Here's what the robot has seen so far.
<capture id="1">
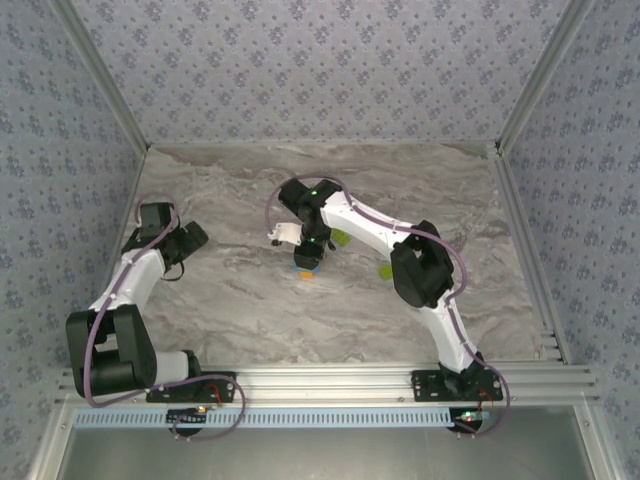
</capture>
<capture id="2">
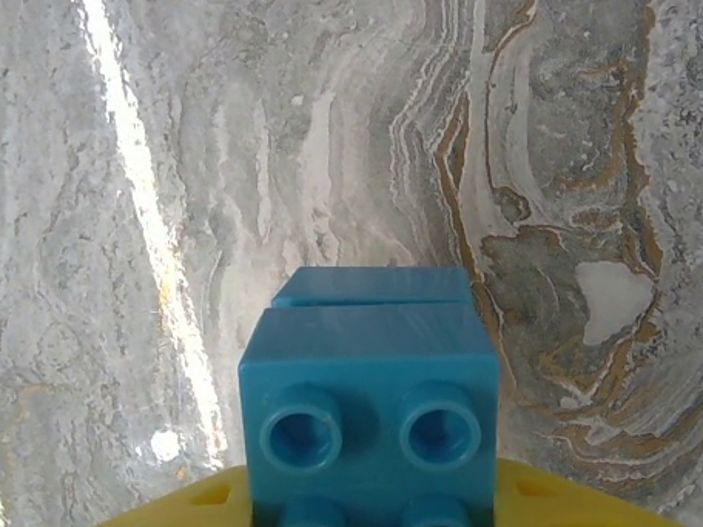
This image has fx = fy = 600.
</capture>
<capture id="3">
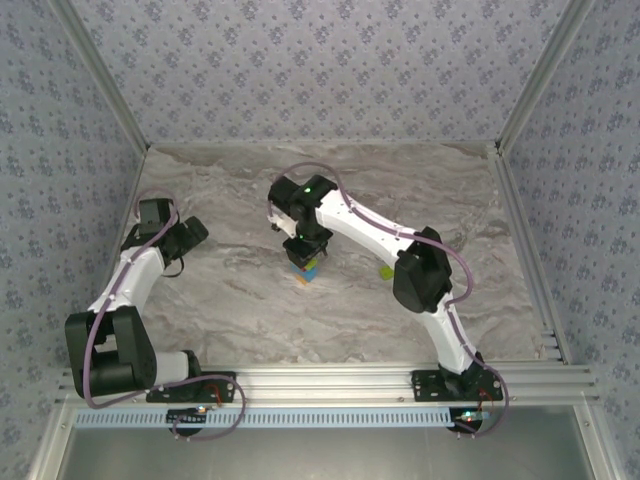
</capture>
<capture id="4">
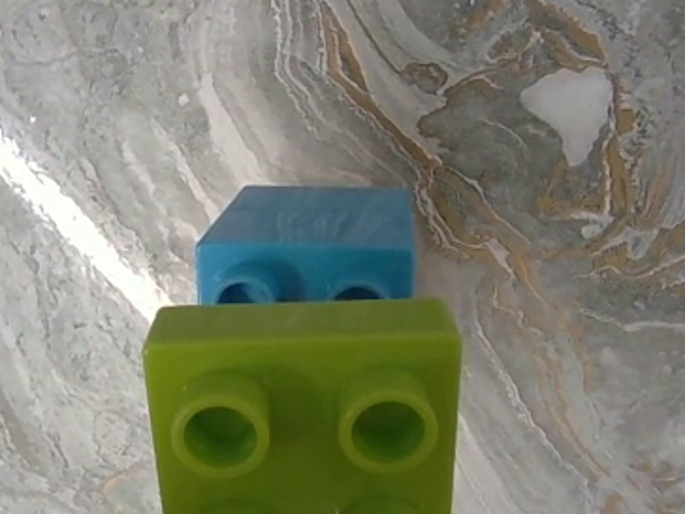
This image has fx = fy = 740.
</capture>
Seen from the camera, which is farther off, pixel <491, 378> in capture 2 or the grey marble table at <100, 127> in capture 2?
the grey marble table at <100, 127> in capture 2
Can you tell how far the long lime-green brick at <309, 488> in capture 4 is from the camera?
7.8 cm
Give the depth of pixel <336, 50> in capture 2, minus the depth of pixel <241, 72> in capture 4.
-3.3 cm
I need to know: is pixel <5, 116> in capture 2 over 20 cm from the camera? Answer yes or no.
no
